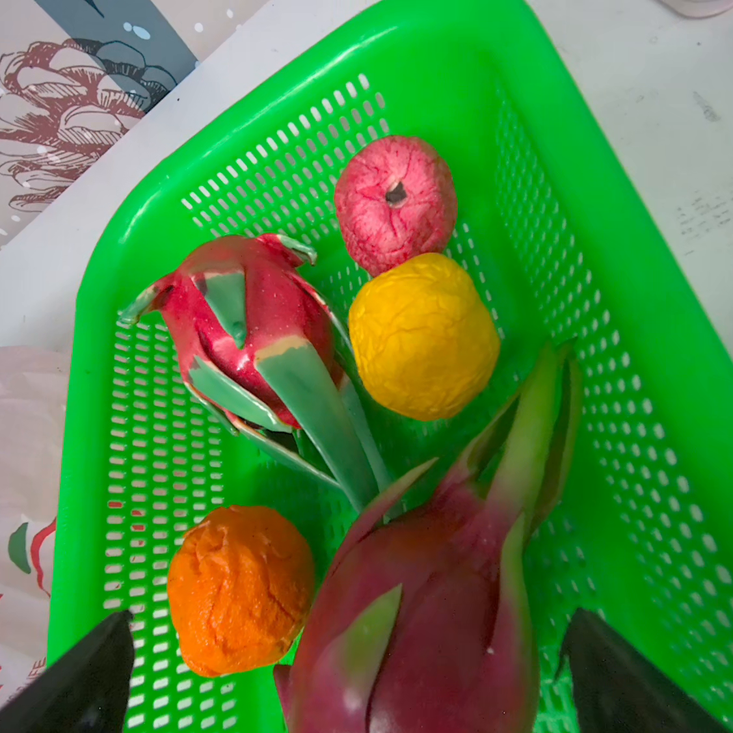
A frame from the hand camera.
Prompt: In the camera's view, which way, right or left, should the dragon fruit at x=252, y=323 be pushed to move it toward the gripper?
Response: right

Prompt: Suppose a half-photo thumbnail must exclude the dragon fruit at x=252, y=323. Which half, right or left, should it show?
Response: right

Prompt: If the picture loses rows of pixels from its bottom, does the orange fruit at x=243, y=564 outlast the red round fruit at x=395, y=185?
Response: no

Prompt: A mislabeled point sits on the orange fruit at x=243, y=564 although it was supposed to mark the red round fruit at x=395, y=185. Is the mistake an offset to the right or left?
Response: left

